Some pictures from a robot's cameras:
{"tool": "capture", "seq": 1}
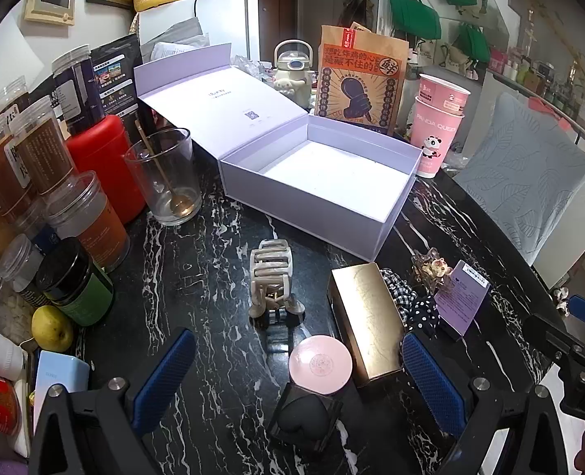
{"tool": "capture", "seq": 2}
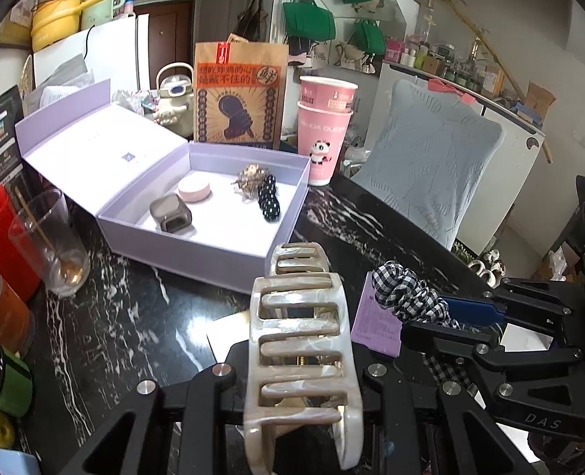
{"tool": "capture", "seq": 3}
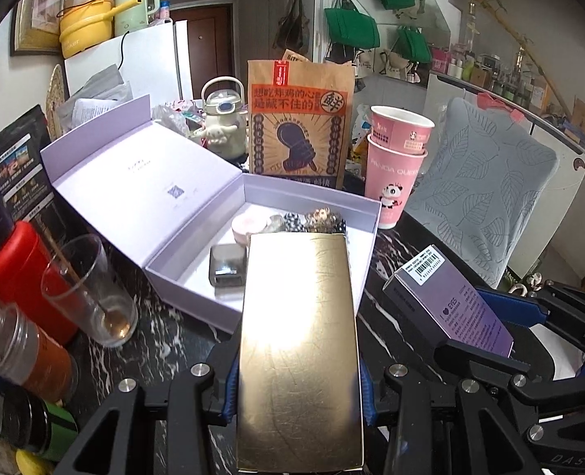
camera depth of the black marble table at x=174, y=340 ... 24cm
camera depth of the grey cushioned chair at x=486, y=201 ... 63cm
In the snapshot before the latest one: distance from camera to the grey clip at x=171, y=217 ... 28cm
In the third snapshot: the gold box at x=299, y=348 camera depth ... 8cm
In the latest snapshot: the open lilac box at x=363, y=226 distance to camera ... 36cm
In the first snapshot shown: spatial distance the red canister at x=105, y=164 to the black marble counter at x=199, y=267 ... 19cm
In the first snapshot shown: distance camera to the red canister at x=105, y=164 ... 24cm
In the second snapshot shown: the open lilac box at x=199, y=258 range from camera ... 23cm
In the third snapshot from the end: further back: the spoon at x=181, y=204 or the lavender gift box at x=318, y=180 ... The lavender gift box
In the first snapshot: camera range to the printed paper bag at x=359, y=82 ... 37cm
